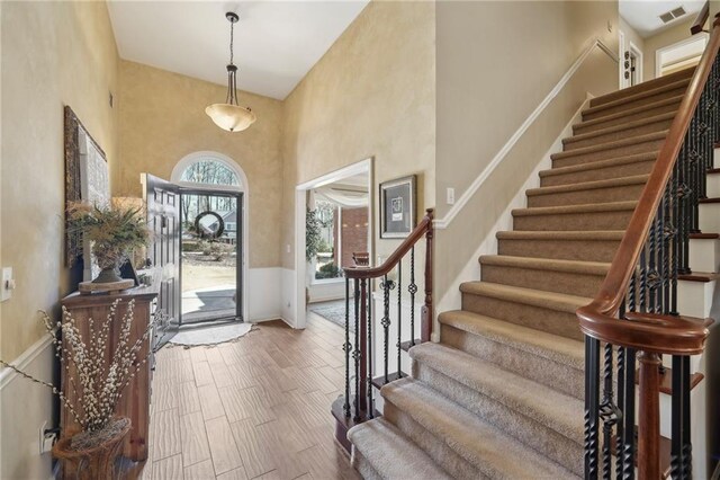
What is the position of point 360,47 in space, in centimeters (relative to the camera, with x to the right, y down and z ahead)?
(1, -201, 331)

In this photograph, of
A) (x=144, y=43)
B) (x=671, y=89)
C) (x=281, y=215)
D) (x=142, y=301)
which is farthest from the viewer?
(x=281, y=215)

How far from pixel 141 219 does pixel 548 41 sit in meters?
4.10

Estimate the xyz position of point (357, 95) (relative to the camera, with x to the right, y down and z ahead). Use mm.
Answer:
(-30, -1537, 3359)

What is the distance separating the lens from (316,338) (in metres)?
4.39

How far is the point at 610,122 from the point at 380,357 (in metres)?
3.34

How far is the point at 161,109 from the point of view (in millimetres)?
4441

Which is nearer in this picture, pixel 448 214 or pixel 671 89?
pixel 448 214

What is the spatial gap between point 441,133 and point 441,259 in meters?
0.96

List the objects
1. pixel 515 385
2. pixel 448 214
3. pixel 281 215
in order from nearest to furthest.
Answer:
pixel 515 385 → pixel 448 214 → pixel 281 215

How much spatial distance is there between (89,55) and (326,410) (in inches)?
140

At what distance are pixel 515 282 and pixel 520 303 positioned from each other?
0.33 m

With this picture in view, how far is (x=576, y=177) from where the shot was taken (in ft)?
9.50

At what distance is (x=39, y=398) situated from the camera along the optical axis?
1.63 metres

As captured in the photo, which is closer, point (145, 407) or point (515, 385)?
point (515, 385)

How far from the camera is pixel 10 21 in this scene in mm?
1364

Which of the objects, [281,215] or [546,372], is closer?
[546,372]

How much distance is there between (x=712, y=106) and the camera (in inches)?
79.2

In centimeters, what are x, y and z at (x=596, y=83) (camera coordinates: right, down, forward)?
(292, -192, 390)

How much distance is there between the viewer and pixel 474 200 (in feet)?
8.60

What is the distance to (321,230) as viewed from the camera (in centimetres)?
706

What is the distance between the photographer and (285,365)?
3488mm

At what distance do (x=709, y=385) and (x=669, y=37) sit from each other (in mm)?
6571
